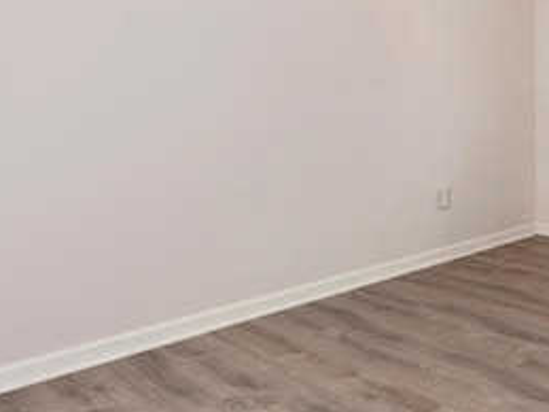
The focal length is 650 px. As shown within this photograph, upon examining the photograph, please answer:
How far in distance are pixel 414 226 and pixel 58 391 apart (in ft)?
8.06

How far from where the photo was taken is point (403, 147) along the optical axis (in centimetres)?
439

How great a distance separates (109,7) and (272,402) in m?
1.88

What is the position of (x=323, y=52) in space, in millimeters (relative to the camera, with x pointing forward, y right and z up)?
(3852, 297, 930)

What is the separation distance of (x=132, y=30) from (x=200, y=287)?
1.35 meters

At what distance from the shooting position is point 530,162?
210 inches

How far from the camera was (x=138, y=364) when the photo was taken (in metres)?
3.29

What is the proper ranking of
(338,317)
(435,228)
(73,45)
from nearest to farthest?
(73,45)
(338,317)
(435,228)

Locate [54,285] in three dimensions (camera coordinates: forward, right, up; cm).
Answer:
(317, -93, -32)

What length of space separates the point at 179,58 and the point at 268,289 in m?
1.39

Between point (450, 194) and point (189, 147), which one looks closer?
point (189, 147)

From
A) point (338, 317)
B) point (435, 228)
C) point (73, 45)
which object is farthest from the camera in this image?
point (435, 228)

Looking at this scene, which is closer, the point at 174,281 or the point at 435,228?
the point at 174,281

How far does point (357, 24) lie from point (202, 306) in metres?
1.89

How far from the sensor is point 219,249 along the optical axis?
3.63 meters

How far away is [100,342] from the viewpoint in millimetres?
3321

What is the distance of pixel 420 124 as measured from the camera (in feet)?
14.7

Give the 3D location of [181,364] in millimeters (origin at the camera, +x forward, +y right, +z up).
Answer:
(3253, -394, -691)

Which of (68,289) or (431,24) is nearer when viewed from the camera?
(68,289)

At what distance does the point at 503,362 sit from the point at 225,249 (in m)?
1.53

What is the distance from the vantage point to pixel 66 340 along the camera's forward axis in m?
3.24

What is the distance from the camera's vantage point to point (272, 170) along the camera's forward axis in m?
3.76

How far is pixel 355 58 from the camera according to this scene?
4013mm
